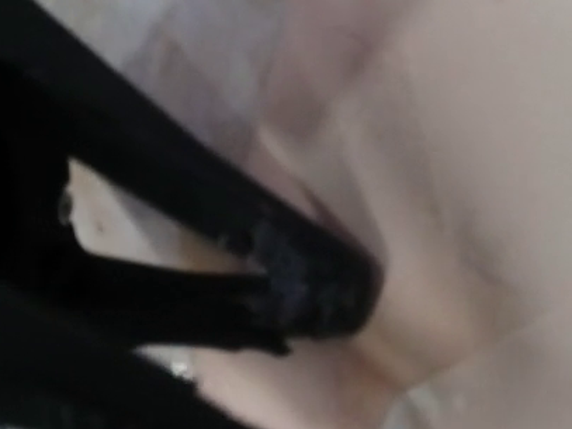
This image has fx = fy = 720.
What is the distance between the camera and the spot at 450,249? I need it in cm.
10.4 centimeters
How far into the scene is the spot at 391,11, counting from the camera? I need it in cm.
11.1 centimeters
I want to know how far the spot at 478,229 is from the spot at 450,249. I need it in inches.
0.2 inches
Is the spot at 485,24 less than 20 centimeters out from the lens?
Yes
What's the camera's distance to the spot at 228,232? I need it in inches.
4.2 inches
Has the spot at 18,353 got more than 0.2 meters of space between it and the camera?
No
